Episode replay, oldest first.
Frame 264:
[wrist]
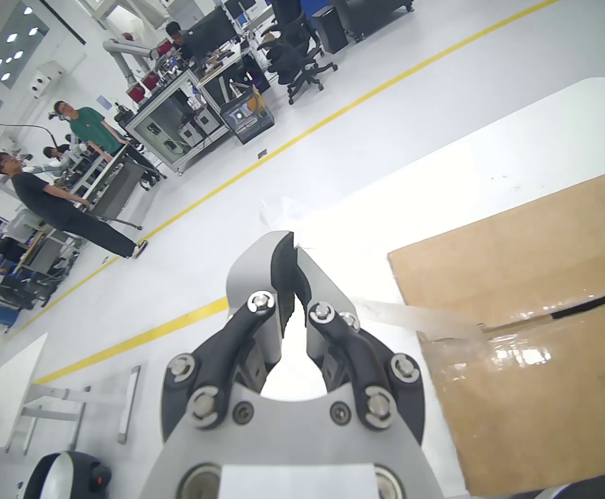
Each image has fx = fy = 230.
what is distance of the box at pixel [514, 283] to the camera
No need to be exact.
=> Around 0.2 m.
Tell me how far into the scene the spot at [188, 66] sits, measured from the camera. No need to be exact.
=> That's 2.5 m.
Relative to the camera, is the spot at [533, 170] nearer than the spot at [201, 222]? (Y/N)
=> Y
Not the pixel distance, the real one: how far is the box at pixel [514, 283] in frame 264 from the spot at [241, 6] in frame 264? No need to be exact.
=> Just about 5.8 m.
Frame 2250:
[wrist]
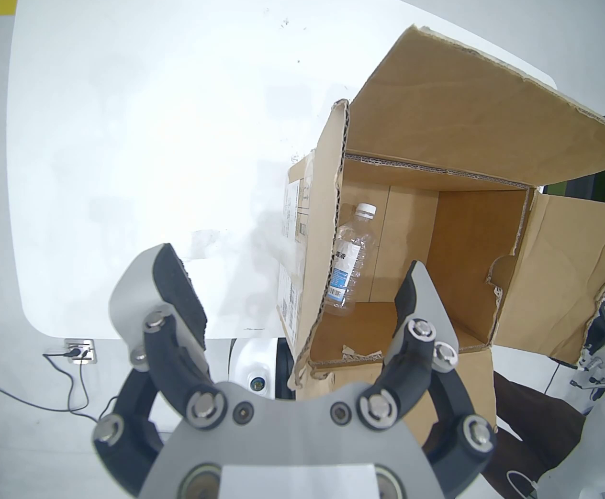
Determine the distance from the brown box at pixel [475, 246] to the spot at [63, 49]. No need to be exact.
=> Roughly 0.7 m.
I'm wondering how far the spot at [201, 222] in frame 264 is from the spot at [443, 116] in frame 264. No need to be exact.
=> I get 2.2 m.
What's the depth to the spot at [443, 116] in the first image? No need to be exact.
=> It's 1.5 m away.
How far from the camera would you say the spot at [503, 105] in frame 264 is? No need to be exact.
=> The depth is 1.3 m.
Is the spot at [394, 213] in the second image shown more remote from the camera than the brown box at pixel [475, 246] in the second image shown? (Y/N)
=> Y
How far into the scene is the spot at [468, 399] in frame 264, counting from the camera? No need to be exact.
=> Somewhere near 0.2 m.
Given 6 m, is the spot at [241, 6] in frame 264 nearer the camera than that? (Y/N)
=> Y
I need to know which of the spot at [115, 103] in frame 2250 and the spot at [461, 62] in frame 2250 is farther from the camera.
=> I think the spot at [115, 103] in frame 2250.
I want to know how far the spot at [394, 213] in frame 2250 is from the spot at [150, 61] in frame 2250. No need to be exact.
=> 0.4 m or so.
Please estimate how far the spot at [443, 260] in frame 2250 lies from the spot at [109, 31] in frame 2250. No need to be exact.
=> I'd say 0.6 m.
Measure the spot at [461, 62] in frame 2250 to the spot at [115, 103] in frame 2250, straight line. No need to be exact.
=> Just about 0.4 m.
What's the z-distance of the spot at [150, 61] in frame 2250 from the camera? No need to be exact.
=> It's about 0.3 m away.
